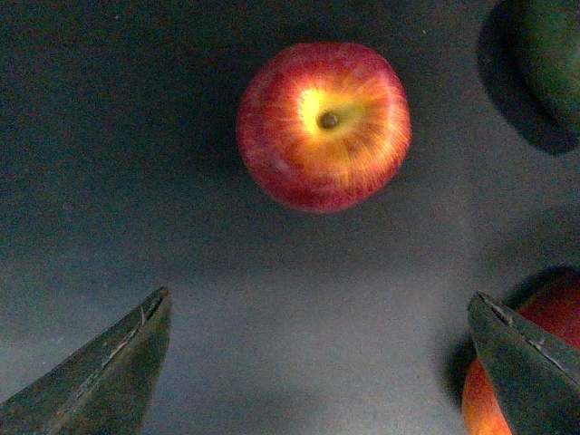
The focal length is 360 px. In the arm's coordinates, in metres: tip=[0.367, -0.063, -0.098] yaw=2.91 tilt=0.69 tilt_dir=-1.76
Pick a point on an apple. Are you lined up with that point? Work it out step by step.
Apple: pixel (323, 129)
Where the gripper would land, going straight down: (308, 292)
Gap right in the image ≈ 0.004 m
Gap up in the image ≈ 0.068 m
Image right, in the arm's axes = (cos(yaw), sin(yaw)) = (cos(2.91), sin(2.91)) = (-0.973, 0.230)
Image up, in the arm's axes = (-sin(yaw), cos(yaw)) = (-0.230, -0.973)
Move = gap right × image right + gap up × image up = 0.004 × (-0.973, 0.230) + 0.068 × (-0.230, -0.973) = (-0.020, -0.065) m
Goal = tip + move = (0.367, -0.063) + (-0.020, -0.065) = (0.347, -0.128) m
Length of the move = √((-0.020)² + (-0.065)²) = 0.068 m
Lined up (within 0.02 m)? 0.068 ≥ 0.02, so no
